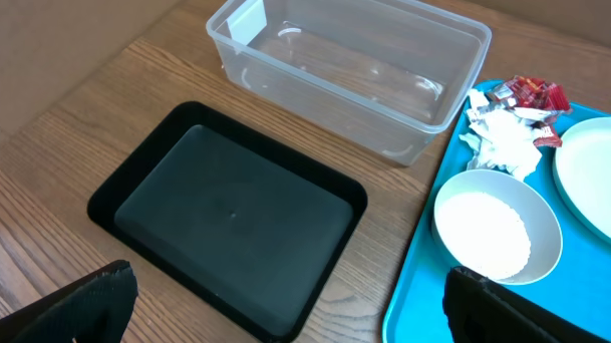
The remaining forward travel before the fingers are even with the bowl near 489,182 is 9.6 inches.
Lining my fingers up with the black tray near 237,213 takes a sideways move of 2.5 inches to the left.
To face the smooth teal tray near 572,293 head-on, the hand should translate 11.4 inches to the right and 7.6 inches down.
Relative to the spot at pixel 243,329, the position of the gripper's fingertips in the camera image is higher.
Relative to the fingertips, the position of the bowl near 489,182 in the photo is higher.
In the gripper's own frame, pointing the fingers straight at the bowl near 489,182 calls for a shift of 8.7 inches to the right and 4.1 inches down.
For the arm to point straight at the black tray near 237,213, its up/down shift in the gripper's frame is 6.0 inches down.
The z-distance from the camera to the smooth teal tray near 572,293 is 13.1 inches.
